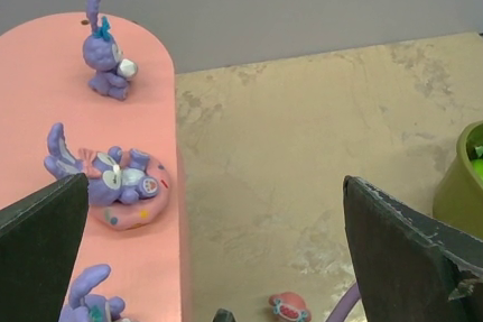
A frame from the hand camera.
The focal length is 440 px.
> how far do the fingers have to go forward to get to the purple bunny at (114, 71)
About 7.5 inches
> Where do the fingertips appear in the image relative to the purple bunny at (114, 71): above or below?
Below
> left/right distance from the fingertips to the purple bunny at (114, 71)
3.7 inches to the left
